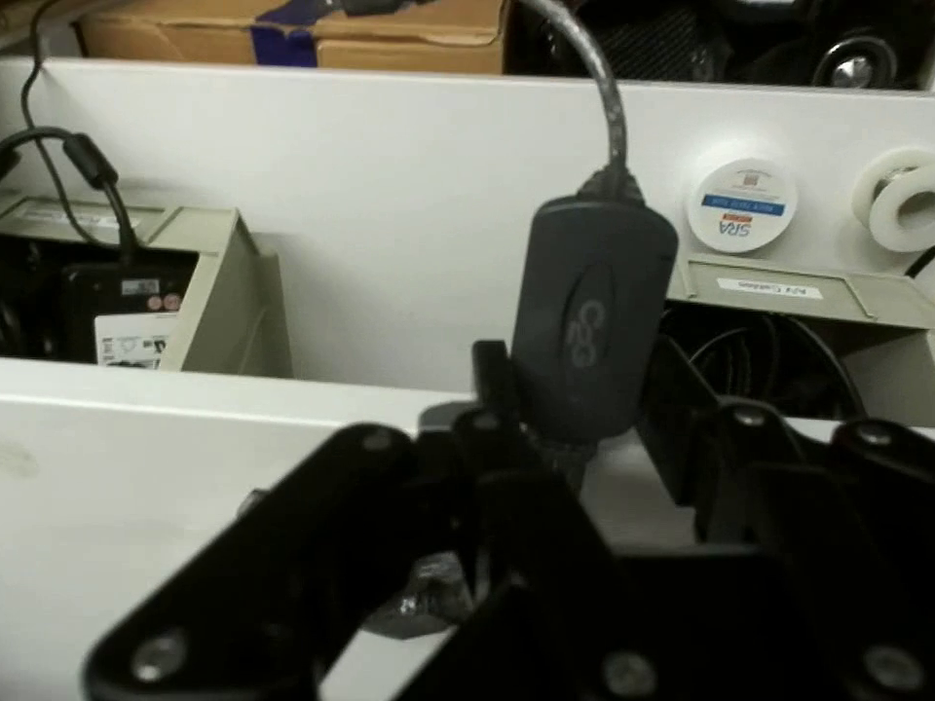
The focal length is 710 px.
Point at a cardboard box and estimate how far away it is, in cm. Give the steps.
Location: (441, 37)
Opposite edges: (84, 36), (504, 36)
Size in the image = 504 - 84 = 420 px
Actual size: about 32.6 cm
Depth = focal length * actual size / size in the image = 710 * 32.6 / 420 = 55.1 cm
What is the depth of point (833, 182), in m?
0.460
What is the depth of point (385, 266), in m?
0.540
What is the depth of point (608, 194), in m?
0.152
